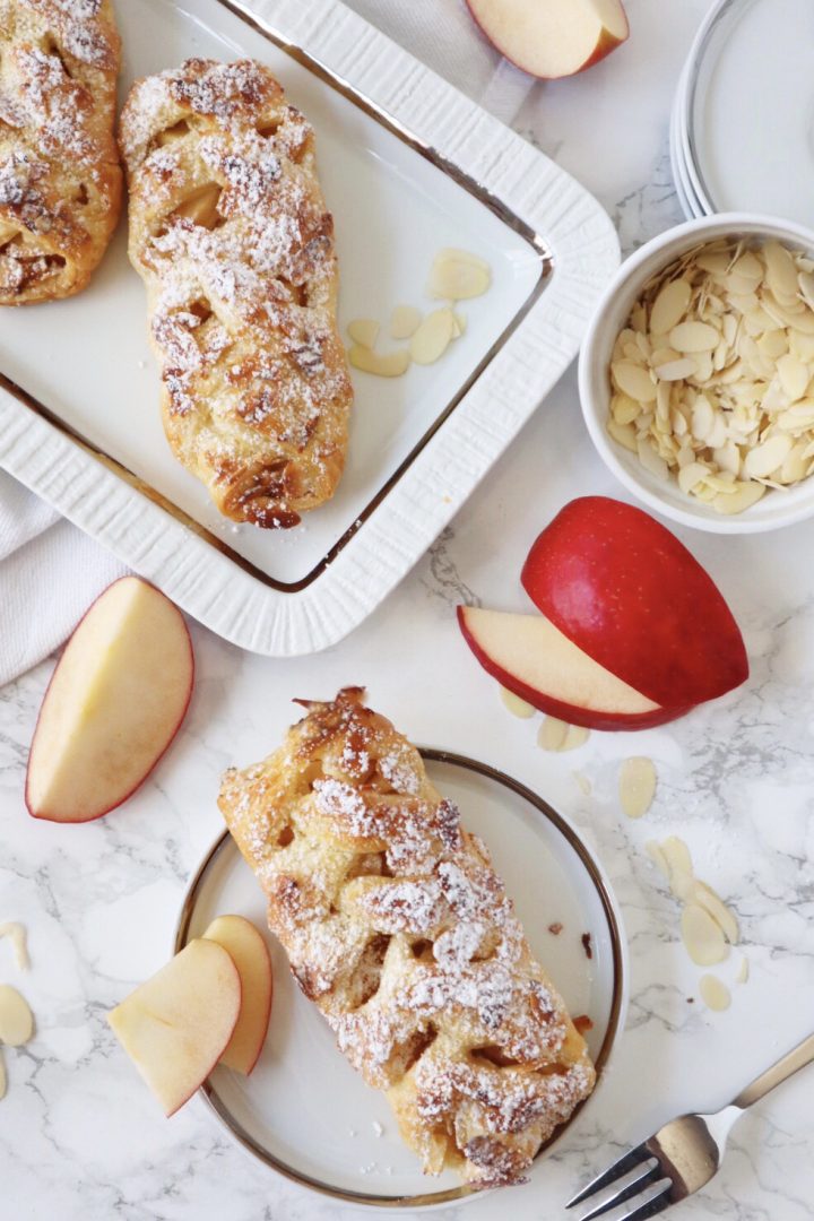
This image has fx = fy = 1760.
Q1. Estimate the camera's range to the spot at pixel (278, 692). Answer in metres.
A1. 0.526

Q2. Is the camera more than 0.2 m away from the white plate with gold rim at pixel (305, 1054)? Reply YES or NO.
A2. YES.

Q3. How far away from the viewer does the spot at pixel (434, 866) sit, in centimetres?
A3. 47.0

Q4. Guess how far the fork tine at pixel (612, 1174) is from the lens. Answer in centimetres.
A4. 51.3

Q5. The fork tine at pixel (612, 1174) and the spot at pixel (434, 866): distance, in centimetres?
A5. 11.7

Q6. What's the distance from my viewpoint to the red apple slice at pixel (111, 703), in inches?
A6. 20.1

